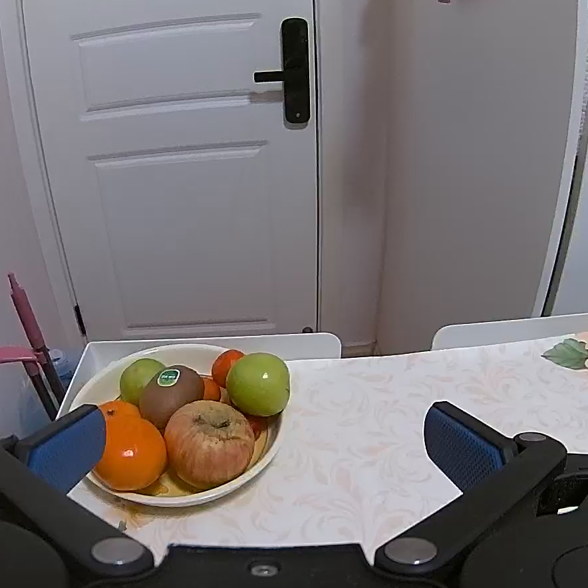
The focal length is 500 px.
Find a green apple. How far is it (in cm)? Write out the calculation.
Pixel: (258, 382)
Edge pixels: (258, 352), (258, 416)
Size in the image = 416 − 352 = 64 px
Real size ≈ 5.4 cm
Depth = focal length × real size ÷ size in the image = 500 × 5.4 ÷ 64 = 42.2 cm
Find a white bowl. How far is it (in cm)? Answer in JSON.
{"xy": [103, 388], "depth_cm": 46.6}
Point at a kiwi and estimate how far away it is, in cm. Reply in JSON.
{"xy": [177, 385], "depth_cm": 41.0}
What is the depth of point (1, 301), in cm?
112.9
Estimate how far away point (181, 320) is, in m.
1.545
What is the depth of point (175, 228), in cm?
138.2
